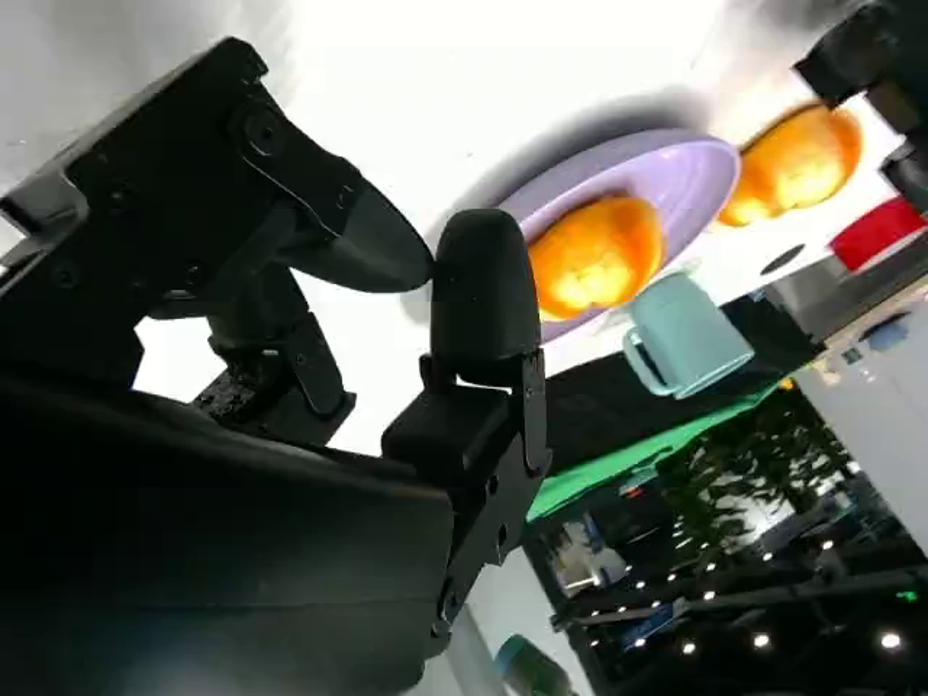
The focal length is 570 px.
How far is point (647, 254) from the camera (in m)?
0.299
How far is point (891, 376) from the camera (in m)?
2.223
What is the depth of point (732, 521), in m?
3.869
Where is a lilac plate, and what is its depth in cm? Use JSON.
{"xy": [682, 170], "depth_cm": 31.9}
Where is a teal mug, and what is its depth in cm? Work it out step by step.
Pixel: (693, 347)
Edge pixels: (636, 373), (718, 308)
Size in the image = √((718 − 636)² + (373 − 308)²) = 105 px
Real size ≈ 9.2 cm
Distance from the camera = focal length × real size ÷ size in the image = 570 × 9.2 ÷ 105 = 49.9 cm
